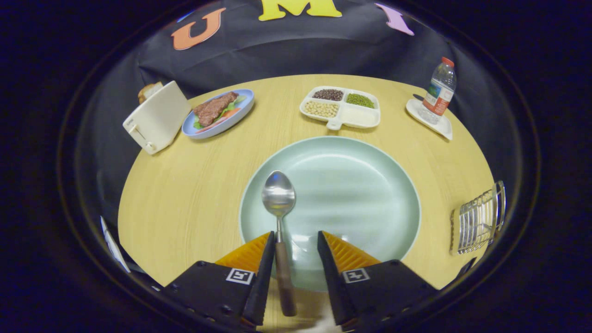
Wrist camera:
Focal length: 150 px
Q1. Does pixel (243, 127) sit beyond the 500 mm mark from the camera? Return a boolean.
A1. false

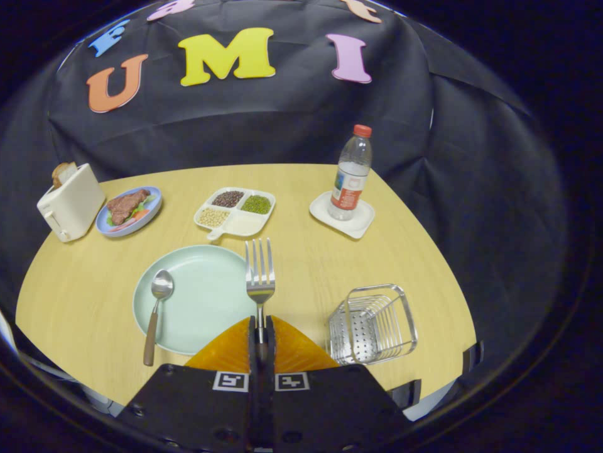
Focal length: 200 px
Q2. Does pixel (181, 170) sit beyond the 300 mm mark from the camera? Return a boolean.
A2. true

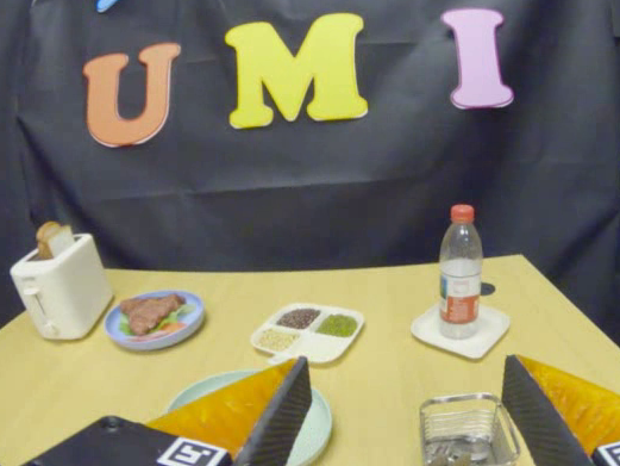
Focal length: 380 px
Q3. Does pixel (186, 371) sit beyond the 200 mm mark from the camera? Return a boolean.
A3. true

